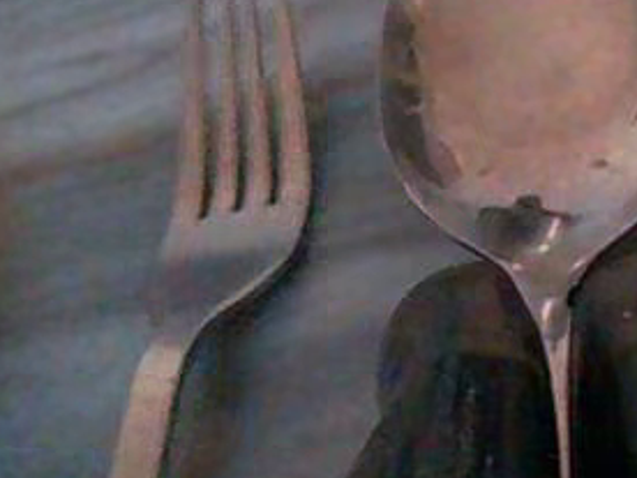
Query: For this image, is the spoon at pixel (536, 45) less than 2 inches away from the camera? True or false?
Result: false
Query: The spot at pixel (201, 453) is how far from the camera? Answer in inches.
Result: 4.4 inches
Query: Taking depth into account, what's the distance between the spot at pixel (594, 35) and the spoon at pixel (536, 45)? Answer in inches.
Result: 0.3 inches
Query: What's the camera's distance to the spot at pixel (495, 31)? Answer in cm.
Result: 12.2 centimeters
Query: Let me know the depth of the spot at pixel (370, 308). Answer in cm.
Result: 11.4 centimeters
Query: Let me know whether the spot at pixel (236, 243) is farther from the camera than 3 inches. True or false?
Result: true
